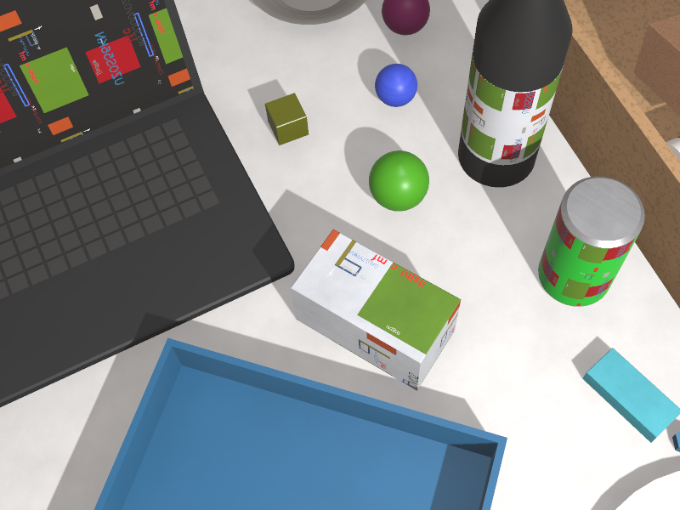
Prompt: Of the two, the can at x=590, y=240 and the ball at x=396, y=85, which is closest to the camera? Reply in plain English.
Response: The can.

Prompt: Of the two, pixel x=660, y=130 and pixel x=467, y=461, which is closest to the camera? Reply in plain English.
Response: Pixel x=467, y=461.

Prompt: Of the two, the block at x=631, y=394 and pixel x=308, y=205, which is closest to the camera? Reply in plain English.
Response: The block at x=631, y=394.

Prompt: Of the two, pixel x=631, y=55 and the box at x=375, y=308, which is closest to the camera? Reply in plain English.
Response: The box at x=375, y=308.

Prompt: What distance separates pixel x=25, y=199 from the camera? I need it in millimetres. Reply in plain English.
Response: That's 873 mm.

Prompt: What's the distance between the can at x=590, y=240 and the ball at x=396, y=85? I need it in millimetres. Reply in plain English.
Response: I get 274 mm.

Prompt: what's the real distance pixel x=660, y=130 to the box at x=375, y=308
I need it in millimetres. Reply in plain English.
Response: Around 364 mm, point to point.

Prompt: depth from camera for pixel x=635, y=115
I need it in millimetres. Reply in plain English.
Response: I'd say 764 mm.

